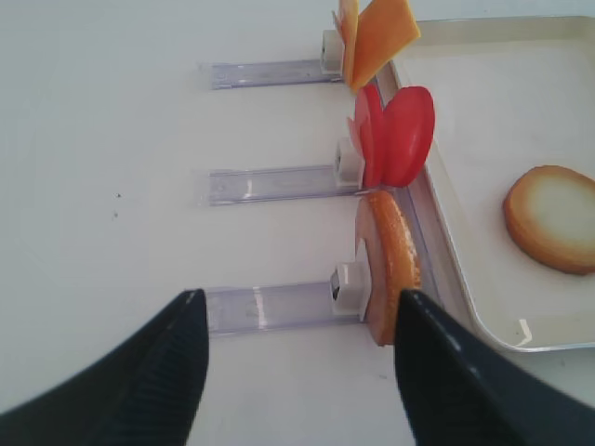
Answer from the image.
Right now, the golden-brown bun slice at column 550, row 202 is 12.7 in from the gripper tips.
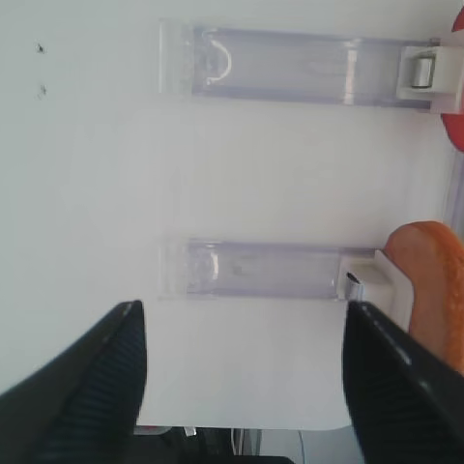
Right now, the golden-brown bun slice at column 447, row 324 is 4.4 in from the gripper tips.
